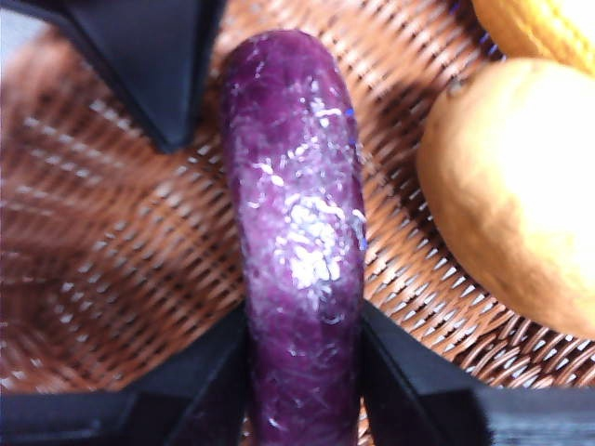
Q1. how much farther is point column 107, row 107 compared to point column 437, row 409
(A) 54 mm (B) 76 mm
A1. (B) 76 mm

Q2. Looking at this photo, what's the depth of point column 568, row 169?
(A) 116 mm (B) 228 mm (C) 162 mm
A2. (A) 116 mm

Q3. please estimate depth for point column 388, row 77
(A) 591 mm (B) 1112 mm (C) 167 mm (D) 314 mm
A3. (C) 167 mm

Q4. please estimate depth for point column 485, row 258
(A) 79 mm (B) 137 mm (C) 45 mm
A4. (B) 137 mm

Q5. Which is the more faraway one, point column 255, row 265 or point column 368, row 109?
(A) point column 255, row 265 (B) point column 368, row 109
A5. (B) point column 368, row 109

